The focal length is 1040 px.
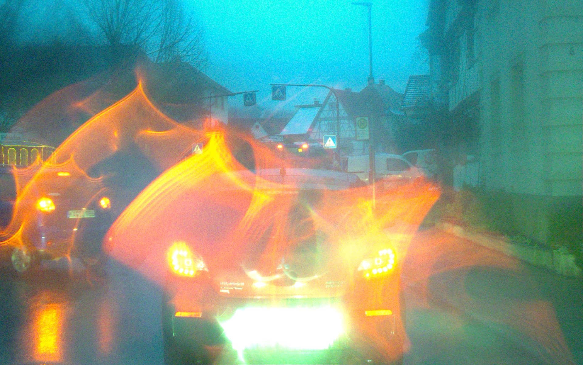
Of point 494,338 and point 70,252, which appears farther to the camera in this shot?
point 70,252

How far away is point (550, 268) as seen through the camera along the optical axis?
1369 centimetres

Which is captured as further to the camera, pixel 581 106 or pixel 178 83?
pixel 178 83

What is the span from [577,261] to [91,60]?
26149mm

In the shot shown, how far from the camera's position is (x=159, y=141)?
6205cm

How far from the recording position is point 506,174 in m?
19.8

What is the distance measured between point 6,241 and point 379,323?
29.9 ft

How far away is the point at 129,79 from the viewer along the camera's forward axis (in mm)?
43886

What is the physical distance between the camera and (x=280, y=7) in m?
6.38

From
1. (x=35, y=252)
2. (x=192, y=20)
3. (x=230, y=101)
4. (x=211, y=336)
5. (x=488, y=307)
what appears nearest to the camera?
(x=211, y=336)

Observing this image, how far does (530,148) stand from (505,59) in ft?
10.5

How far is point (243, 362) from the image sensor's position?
627 centimetres

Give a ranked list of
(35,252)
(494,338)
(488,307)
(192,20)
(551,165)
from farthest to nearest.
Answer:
(192,20), (551,165), (35,252), (488,307), (494,338)

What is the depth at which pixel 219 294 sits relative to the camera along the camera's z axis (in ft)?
21.0

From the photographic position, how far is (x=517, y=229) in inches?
702

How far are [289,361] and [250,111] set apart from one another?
212 ft

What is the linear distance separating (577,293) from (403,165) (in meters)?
32.4

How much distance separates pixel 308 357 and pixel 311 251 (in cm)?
63

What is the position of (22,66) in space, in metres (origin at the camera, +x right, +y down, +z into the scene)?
(-7.07, -2.93, 27.49)

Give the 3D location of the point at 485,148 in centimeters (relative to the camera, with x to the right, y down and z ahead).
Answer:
(469, -71, 2488)

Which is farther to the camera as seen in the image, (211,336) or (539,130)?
(539,130)

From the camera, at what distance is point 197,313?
6.33 metres

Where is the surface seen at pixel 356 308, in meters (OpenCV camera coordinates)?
(0.41, 0.79, 6.39)
